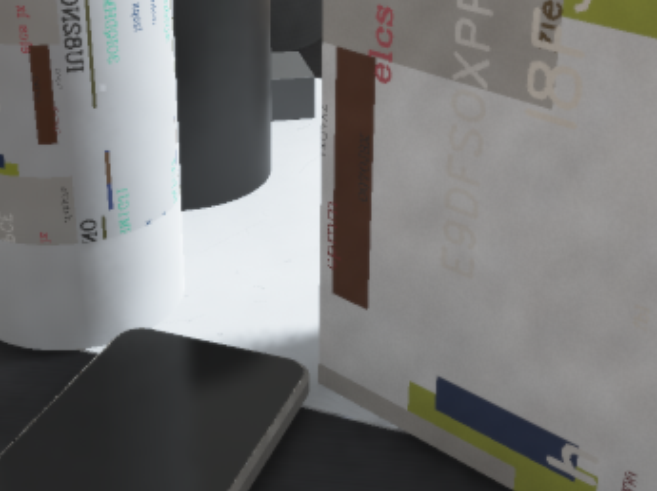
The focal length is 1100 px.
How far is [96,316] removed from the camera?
37.0 cm

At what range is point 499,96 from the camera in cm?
26.8

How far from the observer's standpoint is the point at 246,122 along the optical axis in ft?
1.521

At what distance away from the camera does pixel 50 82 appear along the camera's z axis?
32.8 centimetres

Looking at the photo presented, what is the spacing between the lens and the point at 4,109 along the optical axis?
333 mm

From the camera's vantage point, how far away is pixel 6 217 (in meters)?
0.352
